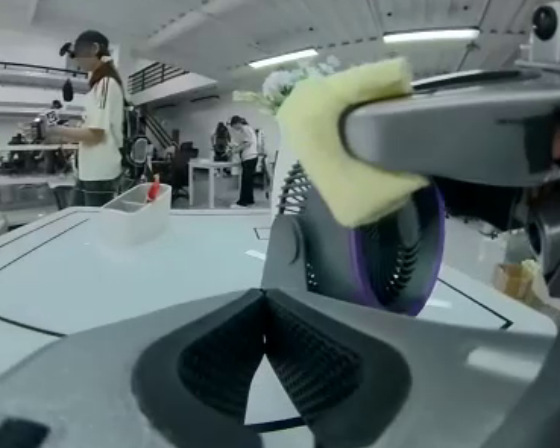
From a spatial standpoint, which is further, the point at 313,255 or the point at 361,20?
the point at 361,20

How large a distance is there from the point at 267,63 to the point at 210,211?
3.73 meters

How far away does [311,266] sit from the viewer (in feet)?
0.48

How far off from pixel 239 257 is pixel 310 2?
323.5 cm

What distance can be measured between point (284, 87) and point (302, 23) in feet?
11.14

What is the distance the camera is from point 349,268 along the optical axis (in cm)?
12.9

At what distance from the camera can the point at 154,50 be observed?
283.8cm

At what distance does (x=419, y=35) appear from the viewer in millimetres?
2057

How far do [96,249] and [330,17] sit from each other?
3637 mm

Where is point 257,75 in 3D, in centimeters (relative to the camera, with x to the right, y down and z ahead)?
(-45.2, -308.4, 410.6)

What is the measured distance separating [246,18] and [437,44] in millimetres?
3172

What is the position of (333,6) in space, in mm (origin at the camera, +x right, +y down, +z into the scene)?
(744, -2714, 2089)

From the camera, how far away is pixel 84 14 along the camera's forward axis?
162.2 cm

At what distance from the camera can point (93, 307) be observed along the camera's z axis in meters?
0.21

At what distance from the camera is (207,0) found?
189.0cm

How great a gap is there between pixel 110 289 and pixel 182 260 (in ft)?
0.39

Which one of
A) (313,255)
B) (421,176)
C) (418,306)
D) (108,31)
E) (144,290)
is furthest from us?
(108,31)

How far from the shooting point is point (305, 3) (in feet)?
6.71

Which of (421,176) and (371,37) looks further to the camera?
(371,37)

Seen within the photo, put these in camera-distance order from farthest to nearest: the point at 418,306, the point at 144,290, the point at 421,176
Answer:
the point at 144,290 → the point at 418,306 → the point at 421,176

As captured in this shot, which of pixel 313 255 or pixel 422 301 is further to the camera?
pixel 422 301

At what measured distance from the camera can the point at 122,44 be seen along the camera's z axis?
2375 millimetres

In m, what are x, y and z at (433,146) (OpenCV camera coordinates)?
(0.051, -0.023, 0.065)
